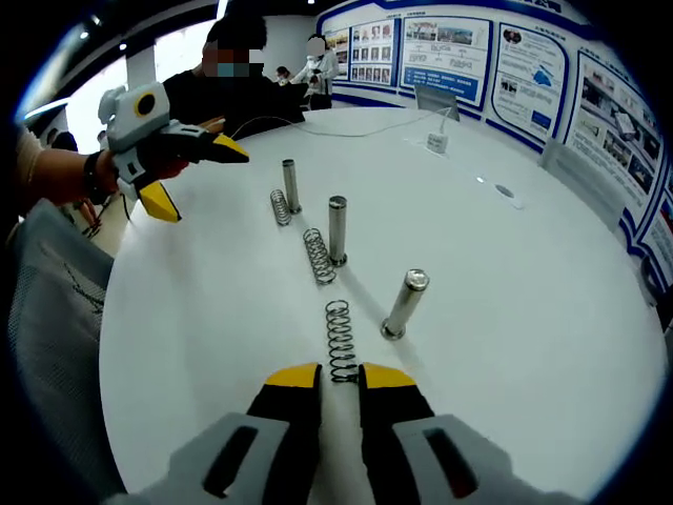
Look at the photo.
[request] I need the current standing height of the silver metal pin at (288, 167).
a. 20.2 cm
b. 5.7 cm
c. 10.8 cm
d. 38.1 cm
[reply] b
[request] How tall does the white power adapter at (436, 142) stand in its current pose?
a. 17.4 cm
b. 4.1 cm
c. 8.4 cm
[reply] b
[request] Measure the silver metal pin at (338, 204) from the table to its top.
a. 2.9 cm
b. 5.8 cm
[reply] b
